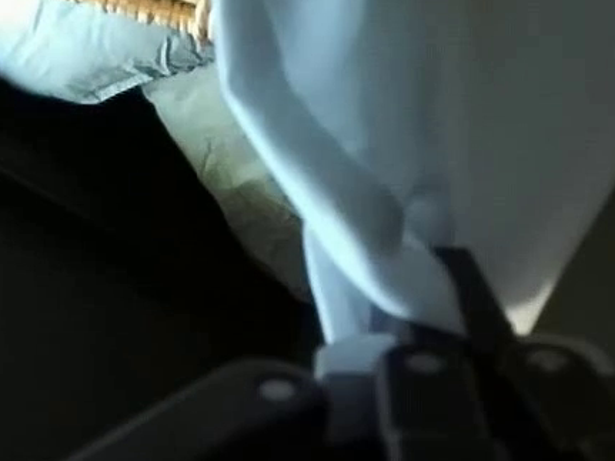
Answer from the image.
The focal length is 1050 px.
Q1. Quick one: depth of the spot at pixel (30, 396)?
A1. around 1.551 m

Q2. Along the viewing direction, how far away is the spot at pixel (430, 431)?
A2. around 0.109 m

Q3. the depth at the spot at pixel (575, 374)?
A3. around 0.128 m

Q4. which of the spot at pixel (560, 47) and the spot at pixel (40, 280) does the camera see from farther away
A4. the spot at pixel (40, 280)

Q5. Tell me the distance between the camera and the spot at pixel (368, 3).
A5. around 0.156 m

